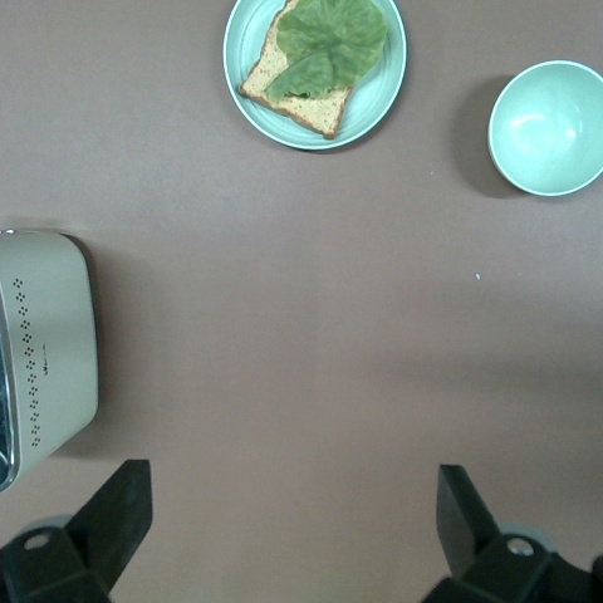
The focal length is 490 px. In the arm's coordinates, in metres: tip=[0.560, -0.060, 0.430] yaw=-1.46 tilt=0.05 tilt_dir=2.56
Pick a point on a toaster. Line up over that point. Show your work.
Toaster: at (8, 325)
Spot straight below the gripper: (328, 313)
Error right in the image ≈ -0.284 m
Error up in the image ≈ 0.017 m (measured parallel to the ground, though from here the point appears below the landing spot)
Image right, in the arm's axes = (cos(yaw), sin(yaw)) = (cos(-1.46), sin(-1.46)) = (0.111, -0.994)
Image up, in the arm's axes = (-sin(yaw), cos(yaw)) = (0.994, 0.111)
Move = error right × image right + error up × image up = -0.284 × (0.111, -0.994) + 0.017 × (0.994, 0.111) = (-0.015, 0.284) m
Target = tip + move = (0.560, -0.060) + (-0.015, 0.284) = (0.545, 0.224) m
Length of the move = √((-0.015)² + 0.284²) = 0.284 m
Already lined up (within 0.02 m)? 0.284 ≥ 0.02, so no
